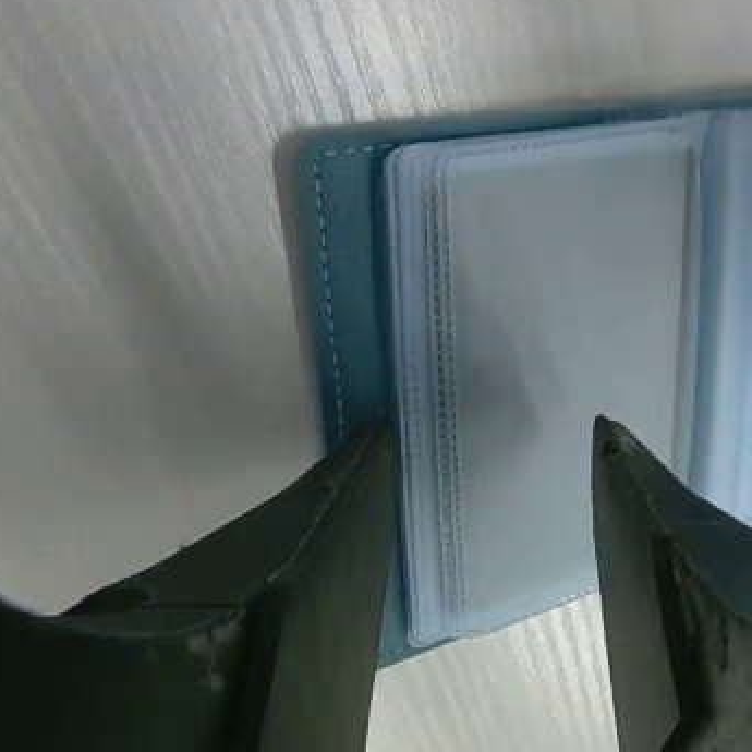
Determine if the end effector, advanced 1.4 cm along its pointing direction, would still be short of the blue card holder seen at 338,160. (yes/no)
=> yes
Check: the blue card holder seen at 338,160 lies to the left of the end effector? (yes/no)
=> yes
